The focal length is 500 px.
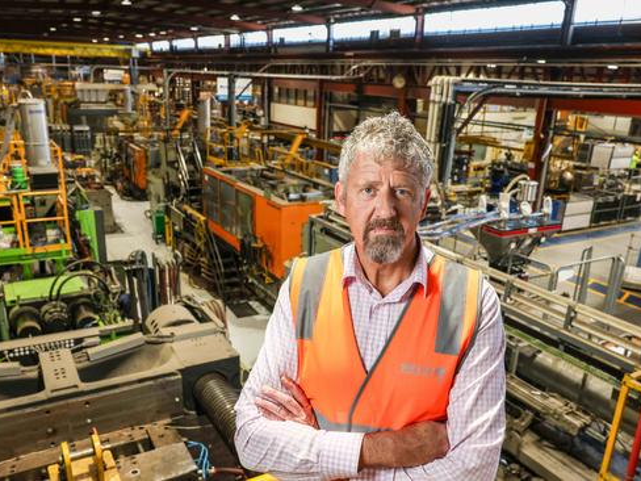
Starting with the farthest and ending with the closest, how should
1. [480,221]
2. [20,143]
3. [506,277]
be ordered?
[20,143] → [480,221] → [506,277]

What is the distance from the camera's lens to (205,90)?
3154 centimetres

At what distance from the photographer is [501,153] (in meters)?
23.4

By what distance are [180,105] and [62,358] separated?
2155cm

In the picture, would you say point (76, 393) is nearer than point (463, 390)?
No

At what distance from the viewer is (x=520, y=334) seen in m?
4.87

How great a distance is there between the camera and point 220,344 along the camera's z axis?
14.7 ft

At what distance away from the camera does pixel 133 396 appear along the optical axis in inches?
149

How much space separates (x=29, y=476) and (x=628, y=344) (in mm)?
4381

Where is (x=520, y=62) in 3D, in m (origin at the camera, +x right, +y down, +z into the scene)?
(4.86, -4.32, 12.28)

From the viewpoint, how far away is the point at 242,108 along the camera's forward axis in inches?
1184

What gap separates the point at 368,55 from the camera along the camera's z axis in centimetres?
1705

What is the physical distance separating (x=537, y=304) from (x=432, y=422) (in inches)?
138

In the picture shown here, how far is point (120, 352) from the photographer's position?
169 inches

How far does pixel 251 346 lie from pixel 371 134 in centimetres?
745

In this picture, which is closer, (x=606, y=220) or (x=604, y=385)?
(x=604, y=385)

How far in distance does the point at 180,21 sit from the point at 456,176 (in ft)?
49.1

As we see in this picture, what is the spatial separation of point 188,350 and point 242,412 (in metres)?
2.70

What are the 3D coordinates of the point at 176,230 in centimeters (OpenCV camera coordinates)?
(-364, -25, 1272)

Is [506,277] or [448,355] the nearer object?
[448,355]

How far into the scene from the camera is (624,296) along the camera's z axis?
38.7 feet

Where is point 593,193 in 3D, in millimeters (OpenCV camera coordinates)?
(9090, -1554, 16908)

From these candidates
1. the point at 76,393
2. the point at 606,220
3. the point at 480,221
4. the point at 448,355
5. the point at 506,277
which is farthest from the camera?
the point at 606,220
